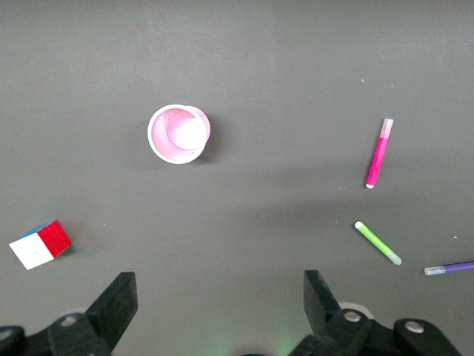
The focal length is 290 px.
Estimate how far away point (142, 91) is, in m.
0.513
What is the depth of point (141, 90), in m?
0.512
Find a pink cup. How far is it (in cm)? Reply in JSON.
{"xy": [178, 127], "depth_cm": 52.2}
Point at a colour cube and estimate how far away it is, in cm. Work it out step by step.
Pixel: (40, 245)
Edge pixels: (31, 230), (50, 260)
Size in the image = sqrt((50 - 31)^2 + (260 - 230)^2) = 36 px
Actual size: about 6.5 cm
Depth = focal length * actual size / size in the image = 290 * 6.5 / 36 = 52.4 cm
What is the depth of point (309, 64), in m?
0.501
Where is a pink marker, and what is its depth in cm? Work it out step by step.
Pixel: (382, 144)
Edge pixels: (369, 188), (389, 119)
Size in the image = sqrt((389 - 369)^2 + (188 - 119)^2) = 72 px
Actual size: about 13.2 cm
Depth = focal length * actual size / size in the image = 290 * 13.2 / 72 = 53.2 cm
